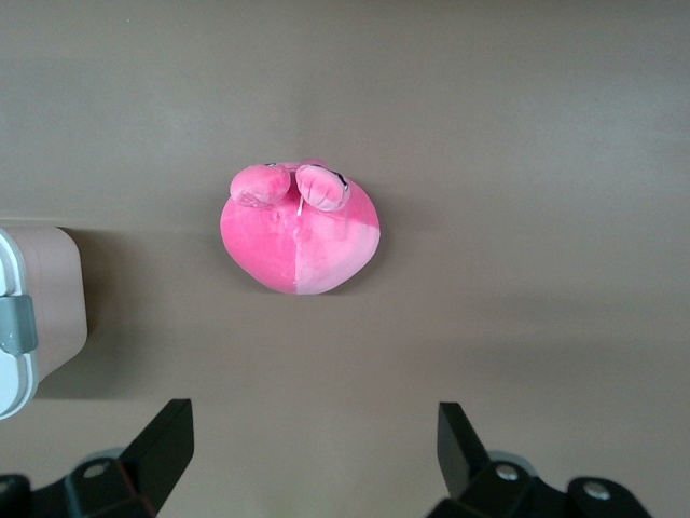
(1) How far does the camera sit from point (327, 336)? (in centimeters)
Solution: 59.7
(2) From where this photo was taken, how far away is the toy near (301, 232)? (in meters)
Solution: 0.433
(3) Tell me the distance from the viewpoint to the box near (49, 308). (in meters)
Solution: 0.506
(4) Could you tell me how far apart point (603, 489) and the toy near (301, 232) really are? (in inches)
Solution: 14.3
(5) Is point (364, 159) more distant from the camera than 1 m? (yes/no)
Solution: no
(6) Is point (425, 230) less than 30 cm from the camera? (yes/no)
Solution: no
